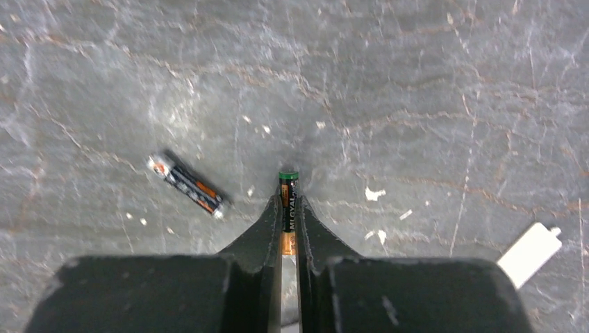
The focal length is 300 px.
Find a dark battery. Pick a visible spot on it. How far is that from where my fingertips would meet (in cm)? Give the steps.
Where the fingertips would meet: pixel (289, 201), depth ≈ 15.0 cm
Dark battery: pixel (174, 175), depth ≈ 13.7 cm
Ahead = object depth − fingertip depth = 13.7 − 15.0 = -1.3 cm
Right of the fingertips ≈ -5.3 cm
Down from the fingertips ≈ -1.3 cm
Distance = √(ahead² + right² + down²) = √((-1.3)² + (-5.3)² + (-1.3)²) = 5.6 cm
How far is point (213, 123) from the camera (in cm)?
14.2
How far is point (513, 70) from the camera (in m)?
0.149
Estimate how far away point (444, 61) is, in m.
0.145
